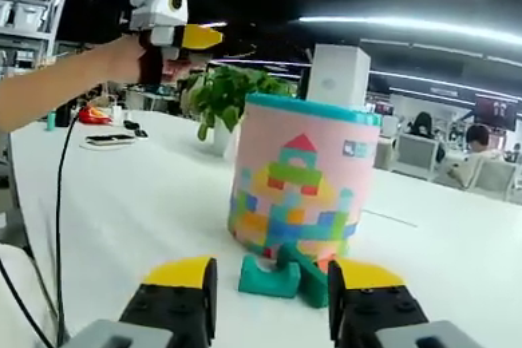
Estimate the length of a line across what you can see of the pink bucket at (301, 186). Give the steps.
Real size ≈ 18.2 cm
Opposite edges: (234, 170), (368, 190)
Size in the image = √((368 - 234)² + (190 - 170)²) = 135 px
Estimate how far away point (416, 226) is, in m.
0.50
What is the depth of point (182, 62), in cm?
38.2
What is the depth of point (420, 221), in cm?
52.9
